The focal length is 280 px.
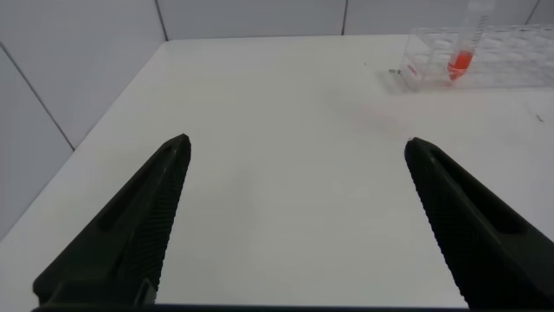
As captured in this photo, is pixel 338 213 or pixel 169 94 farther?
pixel 169 94

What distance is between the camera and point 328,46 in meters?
0.56

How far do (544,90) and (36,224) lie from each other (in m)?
0.68

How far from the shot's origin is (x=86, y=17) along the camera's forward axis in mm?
379

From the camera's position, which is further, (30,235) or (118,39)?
(118,39)

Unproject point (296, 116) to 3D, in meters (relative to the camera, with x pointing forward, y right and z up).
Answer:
(0.394, 0.035, 0.054)

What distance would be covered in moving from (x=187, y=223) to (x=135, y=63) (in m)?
0.36

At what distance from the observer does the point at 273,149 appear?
0.35 metres

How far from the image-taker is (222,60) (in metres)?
0.53

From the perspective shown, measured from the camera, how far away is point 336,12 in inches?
23.31

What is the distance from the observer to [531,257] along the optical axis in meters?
0.07

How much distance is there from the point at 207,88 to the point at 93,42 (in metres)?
0.17

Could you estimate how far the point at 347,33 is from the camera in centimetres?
60.9

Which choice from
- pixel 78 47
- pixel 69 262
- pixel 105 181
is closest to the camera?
pixel 69 262

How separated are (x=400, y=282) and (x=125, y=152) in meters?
0.33

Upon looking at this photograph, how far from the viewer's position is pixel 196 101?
1.414 feet

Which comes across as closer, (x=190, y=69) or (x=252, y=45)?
(x=190, y=69)

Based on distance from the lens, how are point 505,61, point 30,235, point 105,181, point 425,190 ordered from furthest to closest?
point 505,61, point 105,181, point 30,235, point 425,190

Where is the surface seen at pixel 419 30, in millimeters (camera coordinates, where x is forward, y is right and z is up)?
(553, 295, 248)

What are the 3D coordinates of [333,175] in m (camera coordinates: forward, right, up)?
(0.313, 0.069, -0.023)

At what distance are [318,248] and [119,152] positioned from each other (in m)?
0.27

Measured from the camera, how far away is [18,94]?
0.937 feet

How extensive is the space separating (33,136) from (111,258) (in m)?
0.33
